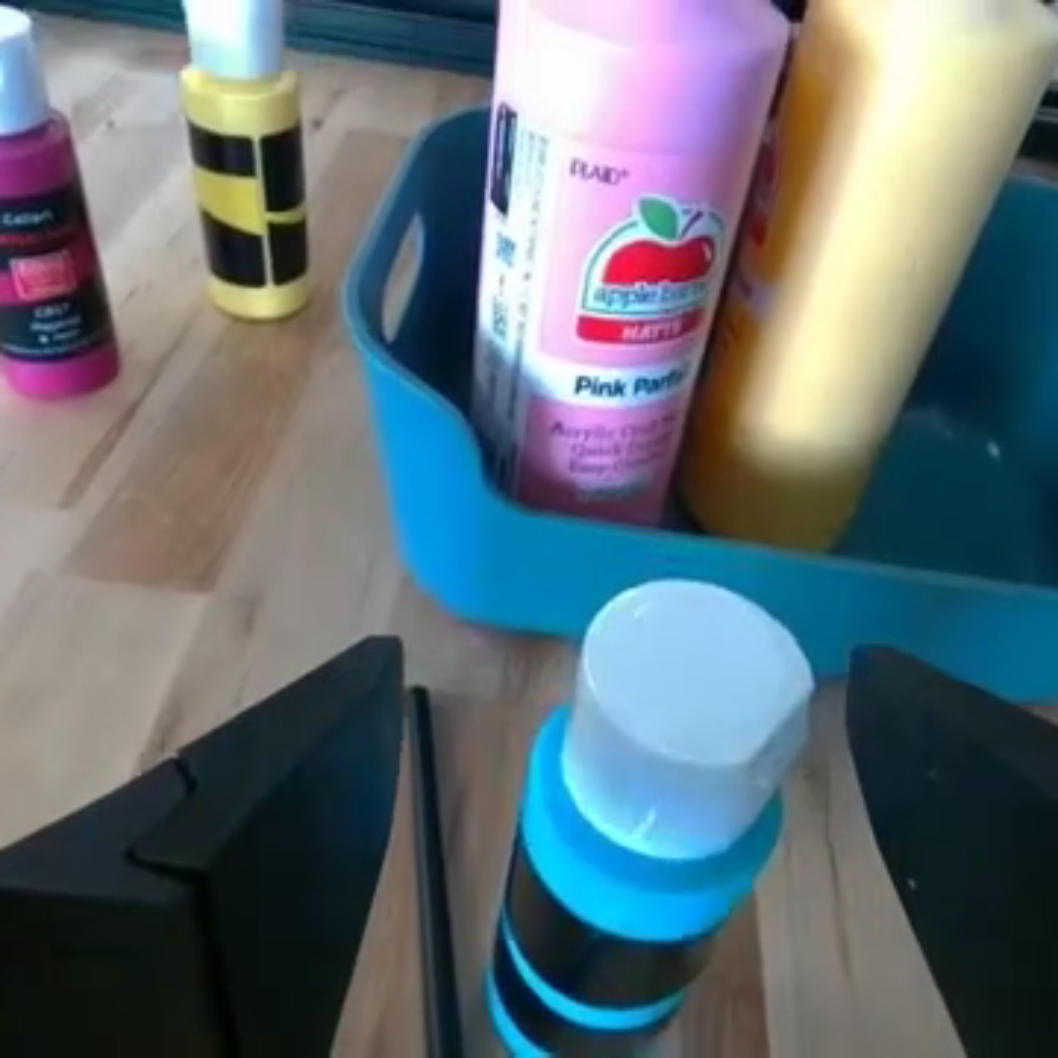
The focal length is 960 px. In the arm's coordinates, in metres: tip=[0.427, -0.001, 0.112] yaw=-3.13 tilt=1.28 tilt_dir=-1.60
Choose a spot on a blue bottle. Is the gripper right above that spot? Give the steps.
Blue bottle: pixel (648, 824)
Going straight down, the gripper lands at: (634, 702)
Offset right in the picture ≈ 0.002 m
Offset up in the picture ≈ -0.011 m
Picture right, in the arm's axes = (cos(yaw), sin(yaw)) = (cos(-3.13), sin(-3.13)) = (-1.000, -0.012)
Picture up, in the arm's axes = (-sin(yaw), cos(yaw)) = (0.012, -1.000)
Move = offset right · picture right + offset up · picture up = 0.002 · (-1.000, -0.012) + (-0.011) · (0.012, -1.000) = (-0.002, 0.011) m
New position = tip + move = (0.427, -0.001) + (-0.002, 0.011) = (0.425, 0.010) m
Length of the move = √((-0.002)² + 0.011²) = 0.011 m
Lined up (within 0.02 m)? 0.011 < 0.02, so yes
